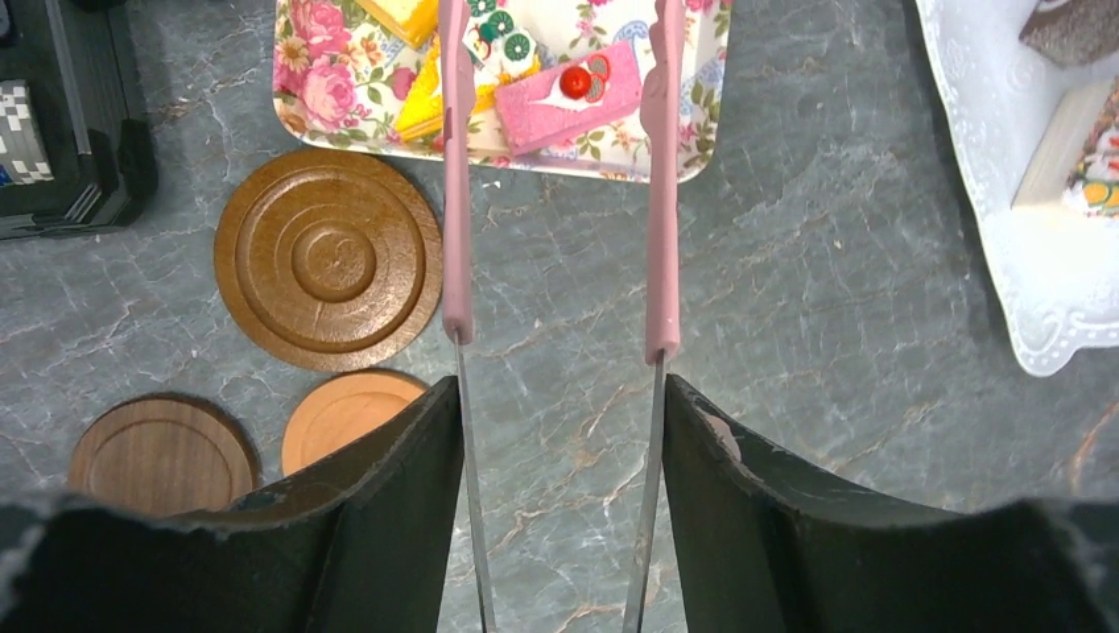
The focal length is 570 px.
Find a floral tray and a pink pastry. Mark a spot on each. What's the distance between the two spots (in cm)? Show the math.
Floral tray: at (343, 66), depth ≈ 27.7 cm
Pink pastry: at (581, 95), depth ≈ 24.7 cm
Gap in the image plane ≈ 11.8 cm
Depth gap = 27.7 − 24.7 = 3.0 cm
Straight-line distance = √(gap in the image plane² + depth gap²) = √(11.8² + 3.0²) = 12.2 cm
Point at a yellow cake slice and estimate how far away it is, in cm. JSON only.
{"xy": [499, 45], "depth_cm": 24.7}
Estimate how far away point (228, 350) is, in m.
0.29
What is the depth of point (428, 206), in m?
0.28
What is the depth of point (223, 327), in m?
0.29
